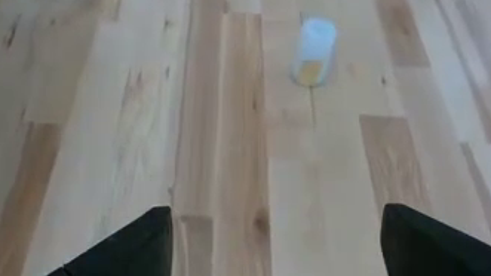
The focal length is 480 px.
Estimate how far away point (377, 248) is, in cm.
36.3
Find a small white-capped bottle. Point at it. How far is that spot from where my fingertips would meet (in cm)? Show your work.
Where the fingertips would meet: pixel (277, 228), depth ≈ 11.0 cm
Small white-capped bottle: pixel (319, 30), depth ≈ 42.7 cm
Forward = object depth - fingertip depth = 42.7 - 11.0 = 31.7 cm
Right of the fingertips ≈ 6.7 cm
Down from the fingertips ≈ -12.0 cm
Straight-line distance = √(forward² + right² + down²) = √(31.7² + 6.7² + (-12.0)²) = 34.6 cm
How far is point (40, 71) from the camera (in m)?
0.452
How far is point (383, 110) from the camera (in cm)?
45.4
